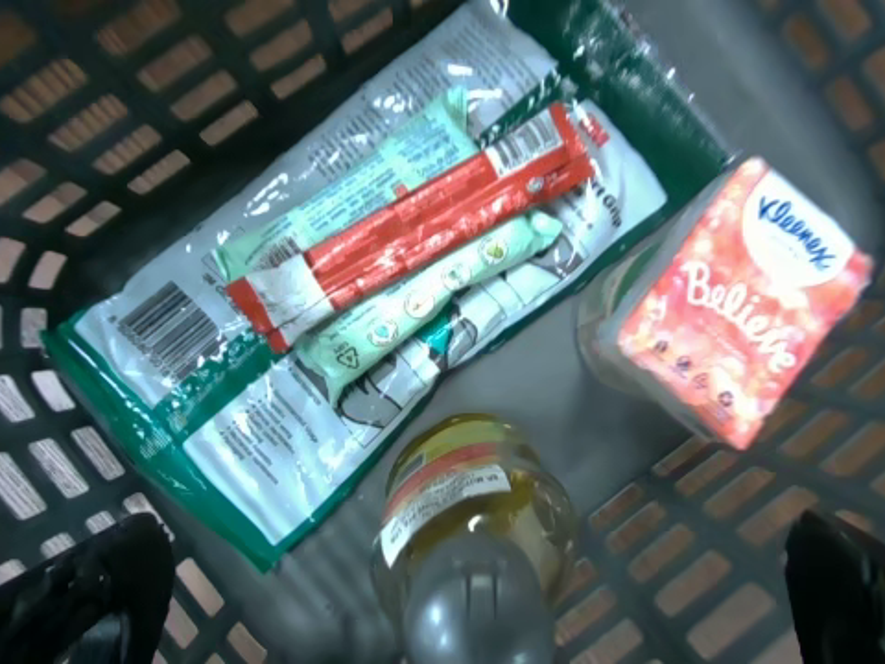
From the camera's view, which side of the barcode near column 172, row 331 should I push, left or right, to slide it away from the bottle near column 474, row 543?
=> Right.
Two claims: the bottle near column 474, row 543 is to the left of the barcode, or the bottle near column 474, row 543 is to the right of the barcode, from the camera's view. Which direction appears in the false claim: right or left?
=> Left.
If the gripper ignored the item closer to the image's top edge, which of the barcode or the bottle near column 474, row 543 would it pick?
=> The bottle.
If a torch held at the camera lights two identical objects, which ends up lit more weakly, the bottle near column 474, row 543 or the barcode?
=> The barcode.
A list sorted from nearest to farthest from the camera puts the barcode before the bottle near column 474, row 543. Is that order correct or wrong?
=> Wrong.
